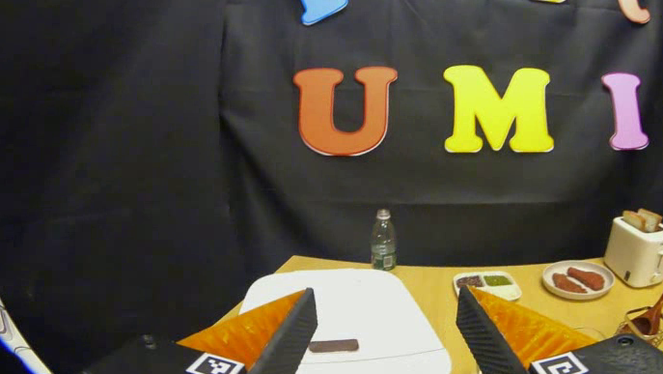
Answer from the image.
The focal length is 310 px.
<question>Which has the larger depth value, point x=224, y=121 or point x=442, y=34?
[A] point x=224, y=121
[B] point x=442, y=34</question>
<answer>[A] point x=224, y=121</answer>
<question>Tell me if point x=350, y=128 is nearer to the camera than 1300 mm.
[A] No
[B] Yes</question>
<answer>[B] Yes</answer>
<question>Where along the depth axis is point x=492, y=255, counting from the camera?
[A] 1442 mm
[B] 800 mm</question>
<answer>[B] 800 mm</answer>
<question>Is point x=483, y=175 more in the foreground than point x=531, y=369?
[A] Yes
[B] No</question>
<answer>[B] No</answer>
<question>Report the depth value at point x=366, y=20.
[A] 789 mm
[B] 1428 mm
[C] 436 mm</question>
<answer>[A] 789 mm</answer>
